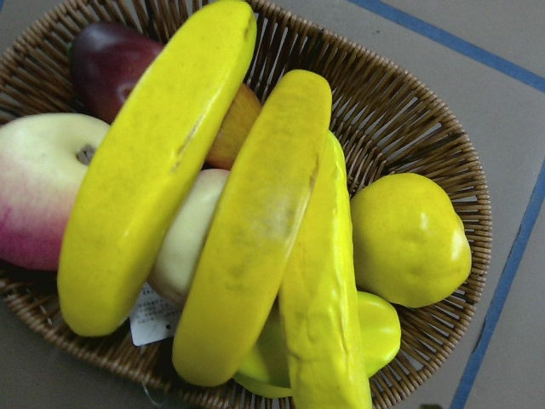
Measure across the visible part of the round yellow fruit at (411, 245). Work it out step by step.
Real size ≈ 7.5 cm
Edge pixels: (407, 173), (415, 307)
Apparent size = sqrt((415 - 407)^2 + (307 - 173)^2) = 134 px
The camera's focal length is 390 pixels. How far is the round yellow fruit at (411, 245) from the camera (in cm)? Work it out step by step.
Distance = focal length * real size / apparent size = 390 * 7.5 / 134 = 21.8 cm
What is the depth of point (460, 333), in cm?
23.9
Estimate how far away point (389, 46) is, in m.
0.282
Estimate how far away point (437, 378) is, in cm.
28.2
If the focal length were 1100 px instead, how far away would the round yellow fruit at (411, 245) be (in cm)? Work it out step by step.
Distance = focal length * real size / apparent size = 1100 * 7.5 / 134 = 61.6 cm
